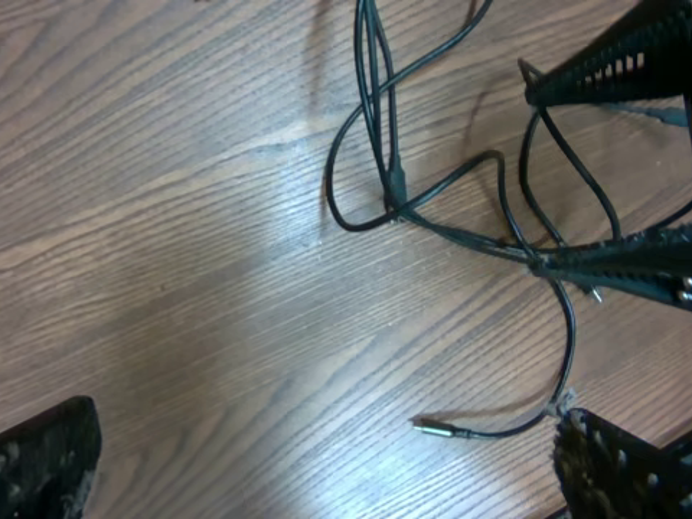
A string stretched from the spot at column 488, row 433 to the spot at column 175, row 126 would measure thirty-two centimetres.
Looking at the spot at column 30, row 400 and the spot at column 488, row 433, the one further back is the spot at column 488, row 433.
Out of the spot at column 500, row 382 and the spot at column 175, row 126, closest to the camera is the spot at column 175, row 126.
The estimated distance from the spot at column 208, row 466 to the spot at column 30, row 400 is thirteen centimetres.
In camera coordinates, the spot at column 250, row 208 has a depth of thirty-two centimetres.
The distance between the camera and the spot at column 123, row 260 comes out to thirty-one centimetres.
Seen from the camera, the spot at column 208, row 466 lies at a depth of thirty-three centimetres.
